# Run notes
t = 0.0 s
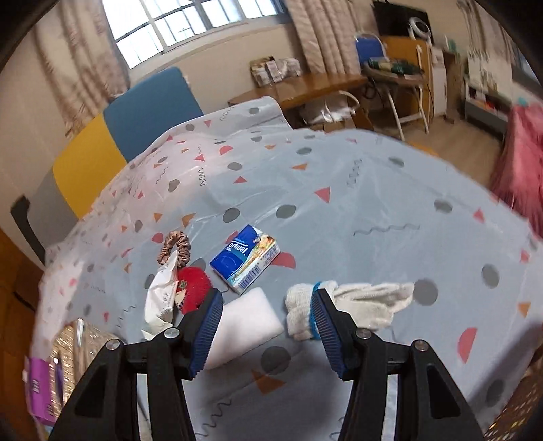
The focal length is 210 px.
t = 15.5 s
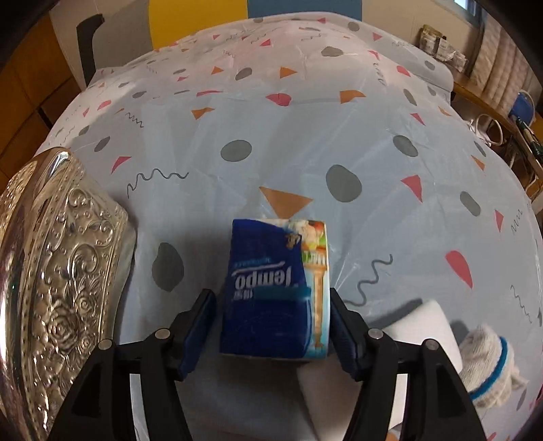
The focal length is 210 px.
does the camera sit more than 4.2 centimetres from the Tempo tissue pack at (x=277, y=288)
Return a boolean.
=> true
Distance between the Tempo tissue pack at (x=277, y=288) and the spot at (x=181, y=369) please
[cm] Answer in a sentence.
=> The distance of the Tempo tissue pack at (x=277, y=288) from the spot at (x=181, y=369) is about 5.5 centimetres.
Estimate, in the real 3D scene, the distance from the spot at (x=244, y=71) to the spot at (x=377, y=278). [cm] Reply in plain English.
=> Straight-line distance, the spot at (x=244, y=71) to the spot at (x=377, y=278): 33.6 centimetres.
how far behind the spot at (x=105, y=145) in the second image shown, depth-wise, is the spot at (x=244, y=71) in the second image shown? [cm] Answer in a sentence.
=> Seen from the camera, the spot at (x=244, y=71) in the second image shown lies further off than the spot at (x=105, y=145) in the second image shown by about 4.4 centimetres.
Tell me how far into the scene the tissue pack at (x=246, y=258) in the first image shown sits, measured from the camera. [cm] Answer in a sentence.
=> Measured from the camera, the tissue pack at (x=246, y=258) in the first image shown is 23.6 centimetres away.
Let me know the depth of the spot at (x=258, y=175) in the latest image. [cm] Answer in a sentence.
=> Measured from the camera, the spot at (x=258, y=175) in the latest image is 15.6 centimetres away.
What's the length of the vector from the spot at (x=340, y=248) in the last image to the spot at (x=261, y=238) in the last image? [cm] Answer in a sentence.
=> As the crow flies, the spot at (x=340, y=248) in the last image to the spot at (x=261, y=238) in the last image is 5.4 centimetres.
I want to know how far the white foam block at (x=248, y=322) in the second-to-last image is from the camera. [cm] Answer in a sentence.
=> Seen from the camera, the white foam block at (x=248, y=322) in the second-to-last image lies at a depth of 19.4 centimetres.
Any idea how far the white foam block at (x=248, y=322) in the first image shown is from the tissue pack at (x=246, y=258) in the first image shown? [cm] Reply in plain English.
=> Straight-line distance, the white foam block at (x=248, y=322) in the first image shown to the tissue pack at (x=246, y=258) in the first image shown: 7.4 centimetres.
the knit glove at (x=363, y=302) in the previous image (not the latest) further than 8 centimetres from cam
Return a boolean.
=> true
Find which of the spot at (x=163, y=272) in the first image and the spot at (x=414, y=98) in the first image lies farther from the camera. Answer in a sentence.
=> Between the spot at (x=414, y=98) in the first image and the spot at (x=163, y=272) in the first image, the one that lies farther from the camera is the spot at (x=414, y=98) in the first image.
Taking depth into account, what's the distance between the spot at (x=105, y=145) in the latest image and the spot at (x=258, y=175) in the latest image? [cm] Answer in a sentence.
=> Going straight from the spot at (x=105, y=145) in the latest image to the spot at (x=258, y=175) in the latest image covers 24.0 centimetres.
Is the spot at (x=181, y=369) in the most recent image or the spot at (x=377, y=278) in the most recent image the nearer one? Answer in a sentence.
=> Comparing how far the spot at (x=181, y=369) in the most recent image and the spot at (x=377, y=278) in the most recent image are from the camera, the nearer is the spot at (x=181, y=369) in the most recent image.
